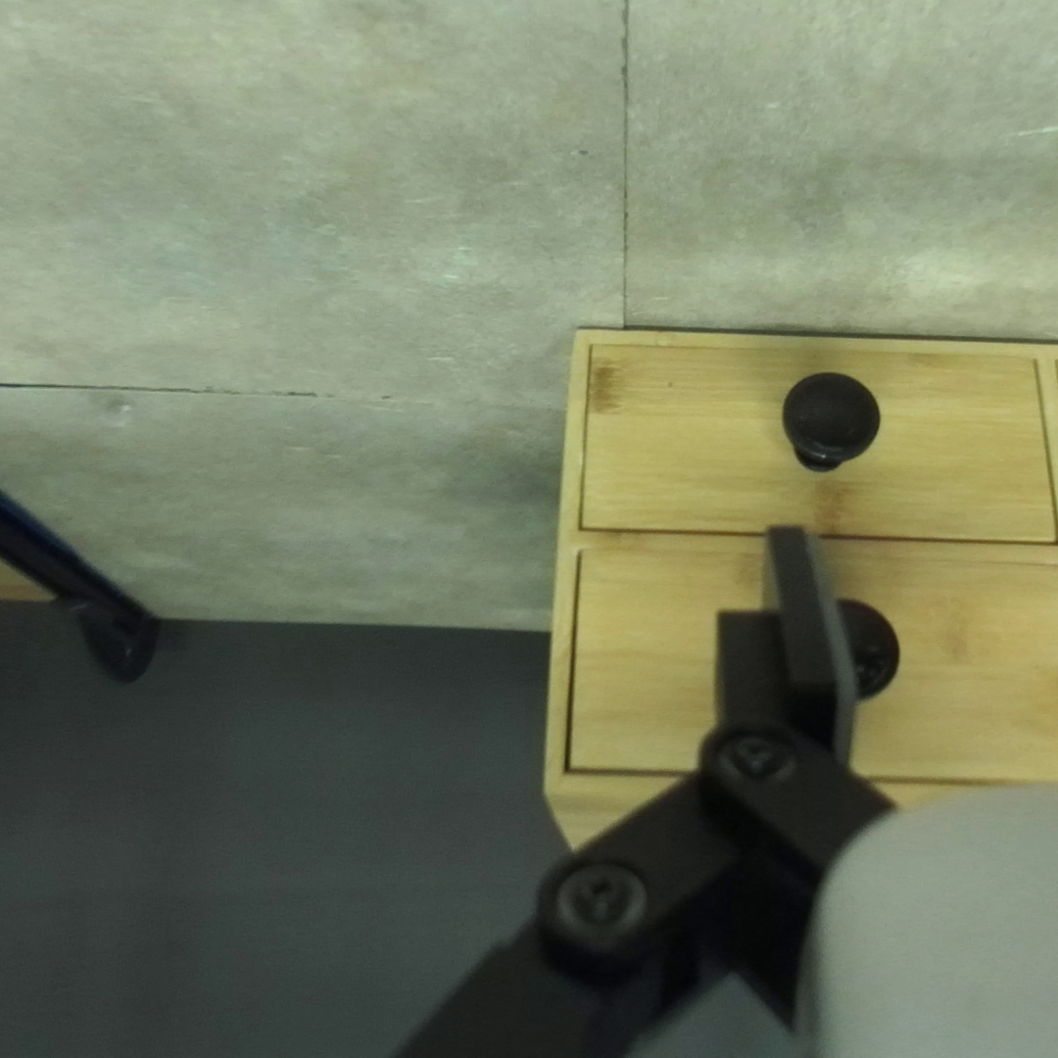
### To pick up the round black knob seen at (833, 412), how wide is it across? Use millimetres. Return JSON.
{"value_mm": 29}

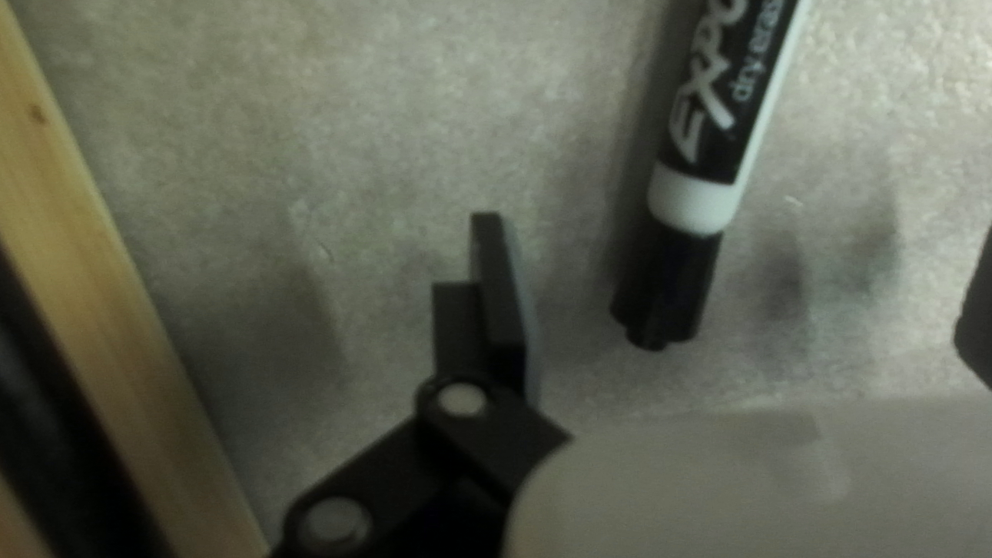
### To pick up the black cap seen at (670, 272), how wide is it across? Use millimetres. Return JSON.
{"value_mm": 16}

